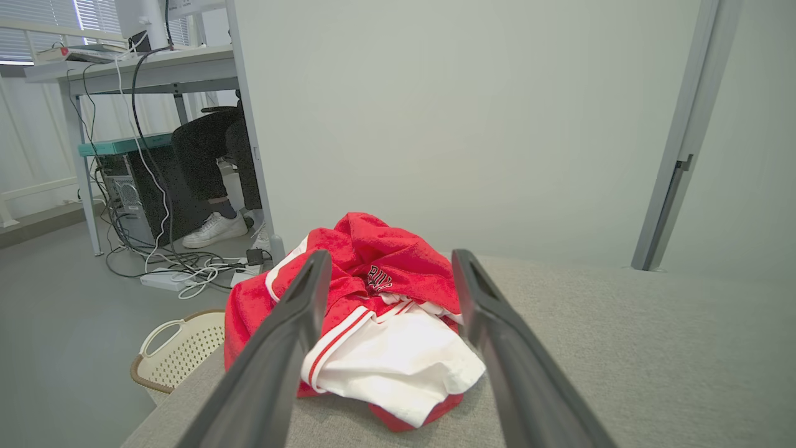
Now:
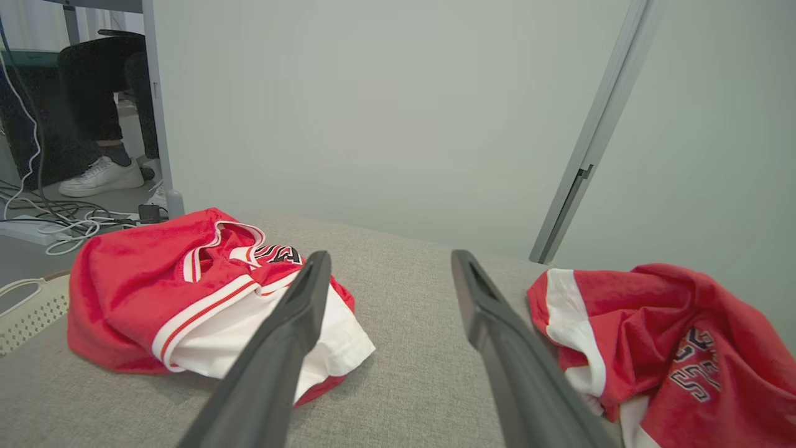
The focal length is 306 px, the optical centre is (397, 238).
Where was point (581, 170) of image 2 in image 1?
[679, 162]
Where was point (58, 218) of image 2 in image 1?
[185, 268]
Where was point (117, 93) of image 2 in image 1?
[218, 158]
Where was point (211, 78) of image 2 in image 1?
[299, 135]
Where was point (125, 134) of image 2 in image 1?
[229, 191]
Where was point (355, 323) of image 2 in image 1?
[463, 345]
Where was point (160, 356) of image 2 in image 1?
[308, 379]
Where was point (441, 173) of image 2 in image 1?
[518, 188]
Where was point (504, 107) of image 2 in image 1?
[578, 110]
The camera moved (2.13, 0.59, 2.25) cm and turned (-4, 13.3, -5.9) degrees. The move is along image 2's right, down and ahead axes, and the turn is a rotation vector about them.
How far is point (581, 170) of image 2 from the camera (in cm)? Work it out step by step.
Match in image 1: (679, 162)
Lens distortion: too large to triangulate
Depth ≈ 70.3 cm
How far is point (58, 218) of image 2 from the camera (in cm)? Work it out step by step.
Match in image 1: (185, 268)
Lens distortion: too large to triangulate
Depth ≈ 102.1 cm
